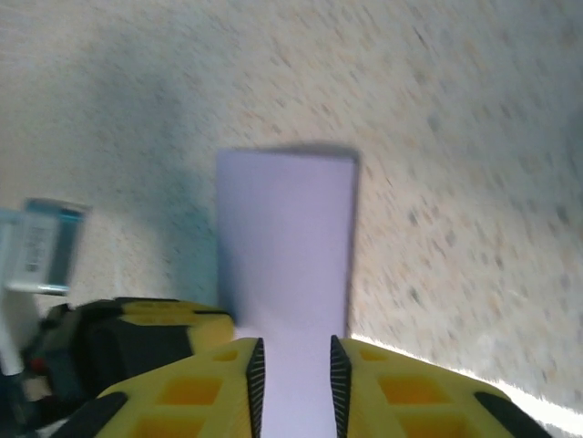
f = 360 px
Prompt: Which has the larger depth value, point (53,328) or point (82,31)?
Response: point (82,31)

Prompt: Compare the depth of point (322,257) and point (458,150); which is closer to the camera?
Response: point (458,150)

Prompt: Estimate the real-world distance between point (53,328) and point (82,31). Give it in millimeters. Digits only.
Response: 251

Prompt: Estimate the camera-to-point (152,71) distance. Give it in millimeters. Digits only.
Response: 242

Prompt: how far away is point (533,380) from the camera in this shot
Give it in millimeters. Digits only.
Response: 123

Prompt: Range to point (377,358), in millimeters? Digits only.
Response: 76

